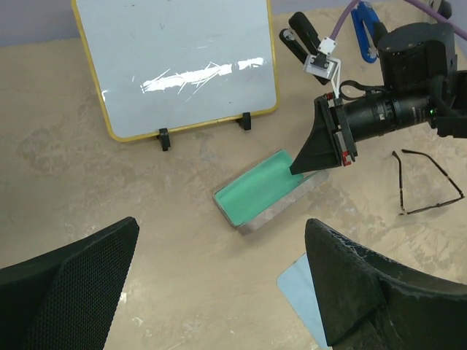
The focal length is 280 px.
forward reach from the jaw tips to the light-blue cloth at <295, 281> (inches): 4.2
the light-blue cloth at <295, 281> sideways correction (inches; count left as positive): -4.2
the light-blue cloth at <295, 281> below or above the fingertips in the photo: below
